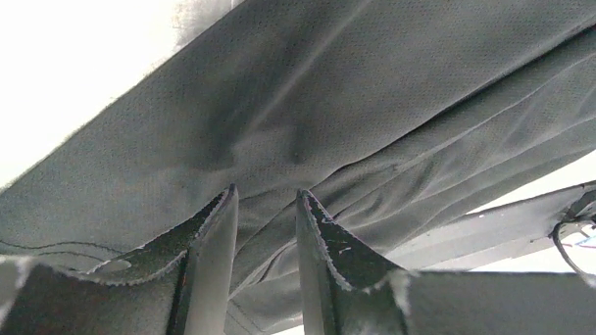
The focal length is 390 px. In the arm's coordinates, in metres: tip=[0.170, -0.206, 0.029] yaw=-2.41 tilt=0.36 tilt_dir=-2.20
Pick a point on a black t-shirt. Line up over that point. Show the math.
Black t-shirt: at (361, 61)
Where the gripper would land: (249, 157)
Offset right in the picture: about 0.044 m
Offset up in the picture: about 0.041 m
Picture right, in the arm's axes = (cos(yaw), sin(yaw)) = (cos(-2.41), sin(-2.41)) = (-0.744, -0.668)
Picture up, in the arm's axes = (-sin(yaw), cos(yaw)) = (0.668, -0.744)
Move = offset right * picture right + offset up * picture up = 0.044 * (-0.744, -0.668) + 0.041 * (0.668, -0.744) = (-0.005, -0.060) m
New position = tip + move = (0.170, -0.206) + (-0.005, -0.060) = (0.165, -0.266) m
Distance to move = sqrt((-0.005)^2 + (-0.060)^2) = 0.060 m
Already lined up (within 0.02 m)? 0.060 >= 0.02, so no
